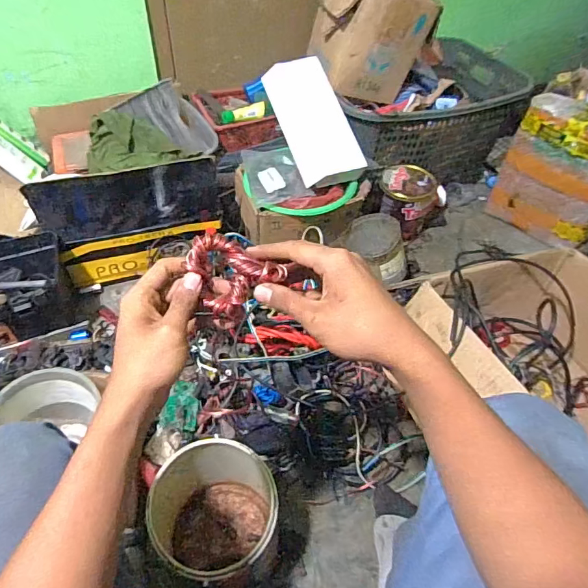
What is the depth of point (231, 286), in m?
0.376
